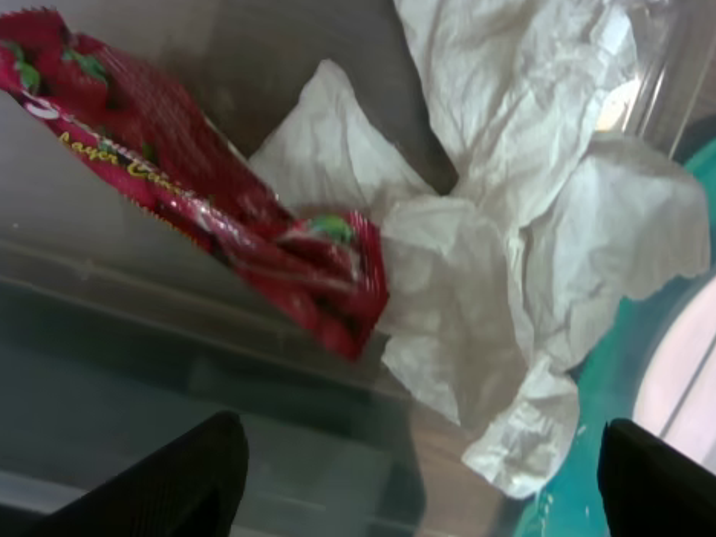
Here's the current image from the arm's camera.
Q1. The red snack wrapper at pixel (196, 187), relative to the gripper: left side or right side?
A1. Left.

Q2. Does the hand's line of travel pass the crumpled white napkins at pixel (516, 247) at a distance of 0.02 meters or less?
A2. No.

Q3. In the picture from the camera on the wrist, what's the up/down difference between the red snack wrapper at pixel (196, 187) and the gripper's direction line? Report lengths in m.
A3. 0.026 meters up.

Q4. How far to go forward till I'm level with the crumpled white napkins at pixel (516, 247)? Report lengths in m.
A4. Approx. 0.077 meters.

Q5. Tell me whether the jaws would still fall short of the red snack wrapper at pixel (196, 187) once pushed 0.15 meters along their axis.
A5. No.

